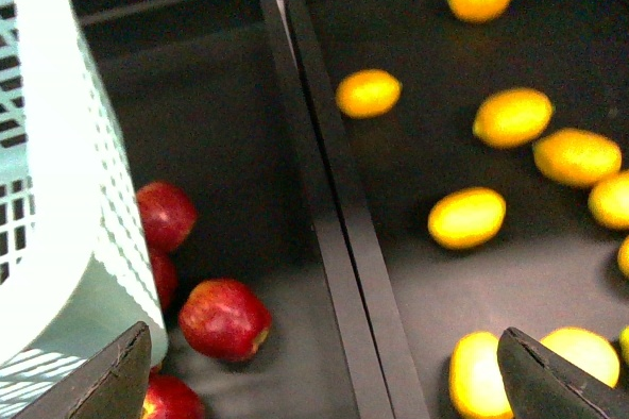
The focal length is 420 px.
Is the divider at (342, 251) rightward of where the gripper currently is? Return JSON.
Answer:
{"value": true}
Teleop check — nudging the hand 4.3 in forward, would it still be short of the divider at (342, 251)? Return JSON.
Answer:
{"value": true}
